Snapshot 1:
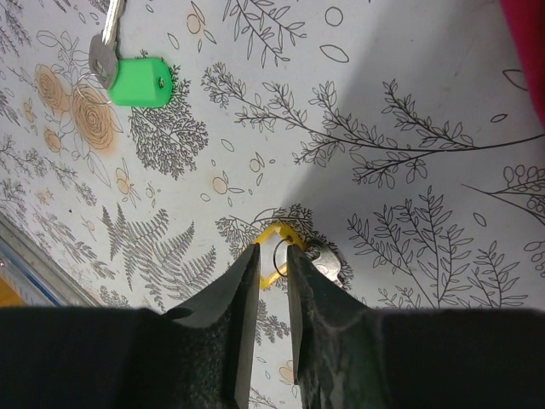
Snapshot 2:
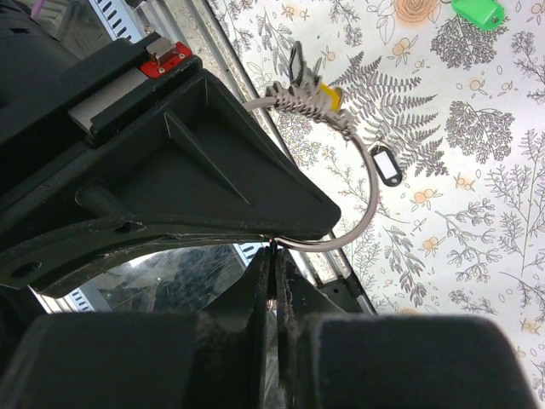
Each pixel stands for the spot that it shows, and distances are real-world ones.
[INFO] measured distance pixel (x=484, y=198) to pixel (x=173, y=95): 0.344 meters
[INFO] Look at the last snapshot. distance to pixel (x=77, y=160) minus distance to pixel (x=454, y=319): 0.074 meters
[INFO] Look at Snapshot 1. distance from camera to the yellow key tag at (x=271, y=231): 0.157 meters
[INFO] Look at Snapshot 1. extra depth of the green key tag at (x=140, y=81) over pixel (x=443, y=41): 0.063 meters
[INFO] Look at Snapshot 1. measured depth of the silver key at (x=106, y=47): 0.166 meters
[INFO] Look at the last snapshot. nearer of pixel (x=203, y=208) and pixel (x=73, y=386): pixel (x=73, y=386)
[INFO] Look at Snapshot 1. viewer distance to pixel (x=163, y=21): 0.145 meters
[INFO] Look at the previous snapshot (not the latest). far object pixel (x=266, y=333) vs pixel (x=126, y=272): pixel (x=126, y=272)
